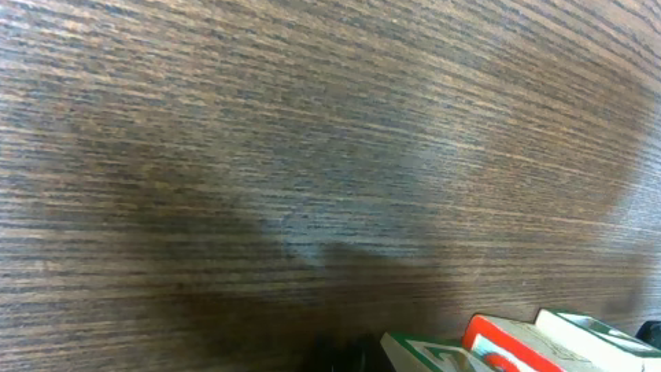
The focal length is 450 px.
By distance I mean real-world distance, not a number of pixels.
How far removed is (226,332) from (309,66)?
0.052 metres

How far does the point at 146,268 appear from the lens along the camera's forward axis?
7.5cm

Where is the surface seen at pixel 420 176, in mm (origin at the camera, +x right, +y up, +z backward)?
(20, 2, -99)

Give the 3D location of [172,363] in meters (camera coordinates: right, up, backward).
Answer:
(-0.029, -0.032, -0.081)

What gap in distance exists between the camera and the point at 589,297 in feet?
0.485

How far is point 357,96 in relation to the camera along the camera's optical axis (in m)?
0.087

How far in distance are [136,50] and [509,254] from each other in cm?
10.3

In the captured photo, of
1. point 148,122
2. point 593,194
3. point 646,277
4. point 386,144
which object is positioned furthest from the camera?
point 646,277

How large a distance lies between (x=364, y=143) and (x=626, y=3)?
0.092 m

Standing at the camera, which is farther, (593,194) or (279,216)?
(593,194)

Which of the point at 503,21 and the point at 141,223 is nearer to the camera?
the point at 141,223

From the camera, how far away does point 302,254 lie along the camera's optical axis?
0.089m

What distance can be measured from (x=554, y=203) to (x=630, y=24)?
0.181 feet

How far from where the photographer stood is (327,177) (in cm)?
8.8

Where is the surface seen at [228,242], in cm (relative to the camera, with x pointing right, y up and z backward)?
(-1.8, -1.0, -8.1)

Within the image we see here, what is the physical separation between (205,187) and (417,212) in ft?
0.158

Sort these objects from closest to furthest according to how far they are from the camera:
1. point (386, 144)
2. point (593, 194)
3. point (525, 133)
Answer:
point (386, 144) → point (525, 133) → point (593, 194)

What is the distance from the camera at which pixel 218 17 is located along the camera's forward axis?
72mm

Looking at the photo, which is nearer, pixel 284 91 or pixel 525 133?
pixel 284 91

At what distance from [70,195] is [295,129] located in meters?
0.037

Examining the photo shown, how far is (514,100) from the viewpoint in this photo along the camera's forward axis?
0.108 meters

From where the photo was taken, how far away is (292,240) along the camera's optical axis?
0.285 feet

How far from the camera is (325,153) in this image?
0.283 ft
